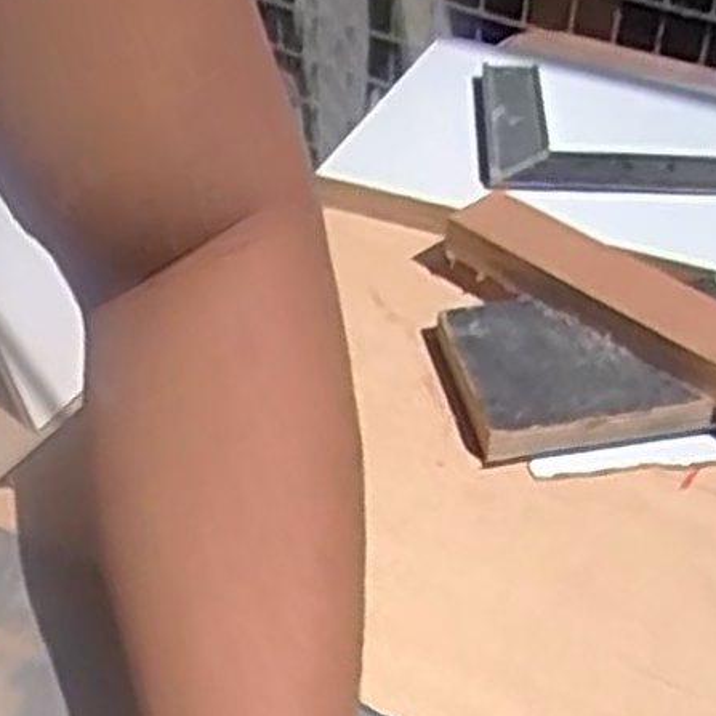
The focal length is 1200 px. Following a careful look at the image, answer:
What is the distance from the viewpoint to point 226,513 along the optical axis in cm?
34.5

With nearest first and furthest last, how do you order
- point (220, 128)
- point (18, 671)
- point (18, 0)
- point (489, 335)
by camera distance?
1. point (18, 0)
2. point (220, 128)
3. point (18, 671)
4. point (489, 335)

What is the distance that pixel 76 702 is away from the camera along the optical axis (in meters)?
0.458

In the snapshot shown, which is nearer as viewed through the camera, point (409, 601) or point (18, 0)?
point (18, 0)

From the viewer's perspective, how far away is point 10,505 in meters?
0.557

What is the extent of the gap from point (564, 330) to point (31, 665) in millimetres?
307

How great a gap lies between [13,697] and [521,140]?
45.8 centimetres

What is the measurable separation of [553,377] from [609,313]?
45mm

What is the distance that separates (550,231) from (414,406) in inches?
5.11

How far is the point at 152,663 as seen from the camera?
0.343m

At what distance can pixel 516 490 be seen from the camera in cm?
54.9

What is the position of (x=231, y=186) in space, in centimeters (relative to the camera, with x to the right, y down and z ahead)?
(-3.6, -4.8, 35.3)

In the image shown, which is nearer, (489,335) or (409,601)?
(409,601)

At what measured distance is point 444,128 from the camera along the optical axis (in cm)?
85.7

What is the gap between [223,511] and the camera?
13.59 inches

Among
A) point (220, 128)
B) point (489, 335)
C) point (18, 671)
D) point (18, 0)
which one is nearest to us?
point (18, 0)

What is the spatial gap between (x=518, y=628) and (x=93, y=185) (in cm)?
25.6

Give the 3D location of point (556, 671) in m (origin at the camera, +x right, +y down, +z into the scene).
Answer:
(0.081, 0.127, 0.475)

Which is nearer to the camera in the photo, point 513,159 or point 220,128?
point 220,128

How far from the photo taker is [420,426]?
579 millimetres

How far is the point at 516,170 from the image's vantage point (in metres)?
0.739

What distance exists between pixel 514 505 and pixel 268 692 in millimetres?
229

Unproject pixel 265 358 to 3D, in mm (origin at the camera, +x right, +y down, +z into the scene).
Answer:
(-27, 1, 354)
